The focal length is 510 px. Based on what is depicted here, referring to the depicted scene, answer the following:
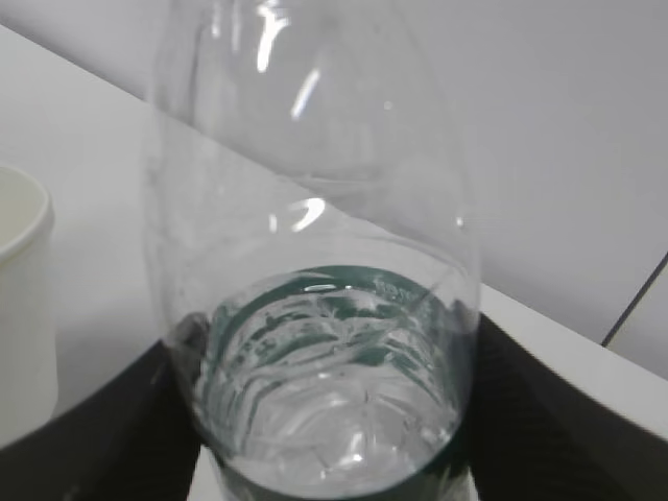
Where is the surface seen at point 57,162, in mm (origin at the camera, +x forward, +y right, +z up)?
(403, -217, 54)

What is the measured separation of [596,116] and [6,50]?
575 millimetres

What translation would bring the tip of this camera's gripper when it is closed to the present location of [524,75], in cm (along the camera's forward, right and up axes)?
(20.5, 12.0, 12.4)

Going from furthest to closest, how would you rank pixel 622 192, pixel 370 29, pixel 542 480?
pixel 370 29 > pixel 622 192 > pixel 542 480

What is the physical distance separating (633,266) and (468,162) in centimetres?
12.7

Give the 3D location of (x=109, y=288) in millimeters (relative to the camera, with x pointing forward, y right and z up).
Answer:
(307, -135, -34)

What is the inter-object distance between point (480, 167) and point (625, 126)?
0.305 feet

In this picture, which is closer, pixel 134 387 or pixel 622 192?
pixel 134 387

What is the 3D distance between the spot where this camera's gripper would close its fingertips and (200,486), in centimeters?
15.0

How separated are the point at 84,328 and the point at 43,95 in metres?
0.31

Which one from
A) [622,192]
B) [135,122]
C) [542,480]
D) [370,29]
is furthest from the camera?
[135,122]

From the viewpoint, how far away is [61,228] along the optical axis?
343 mm

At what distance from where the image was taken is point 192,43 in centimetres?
45.8

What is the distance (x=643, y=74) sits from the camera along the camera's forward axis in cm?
29.1

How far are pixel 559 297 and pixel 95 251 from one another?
323mm

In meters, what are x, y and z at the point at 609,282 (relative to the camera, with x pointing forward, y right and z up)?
(0.352, 0.185, -0.034)

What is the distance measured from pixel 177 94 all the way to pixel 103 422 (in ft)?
1.50

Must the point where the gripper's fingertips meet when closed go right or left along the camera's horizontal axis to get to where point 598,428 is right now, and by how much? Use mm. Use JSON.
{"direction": "right", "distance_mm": 38}

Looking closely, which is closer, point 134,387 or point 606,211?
point 134,387

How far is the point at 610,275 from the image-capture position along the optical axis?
34.9cm

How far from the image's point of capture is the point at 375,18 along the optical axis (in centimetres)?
36.4

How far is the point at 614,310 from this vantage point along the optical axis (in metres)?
0.36

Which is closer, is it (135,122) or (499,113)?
(499,113)

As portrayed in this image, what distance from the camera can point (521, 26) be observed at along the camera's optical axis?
31.5 cm

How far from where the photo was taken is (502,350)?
97mm

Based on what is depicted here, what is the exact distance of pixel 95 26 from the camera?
21.11 inches

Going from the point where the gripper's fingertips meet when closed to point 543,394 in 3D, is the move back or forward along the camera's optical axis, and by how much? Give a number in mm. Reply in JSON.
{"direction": "back", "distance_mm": 39}
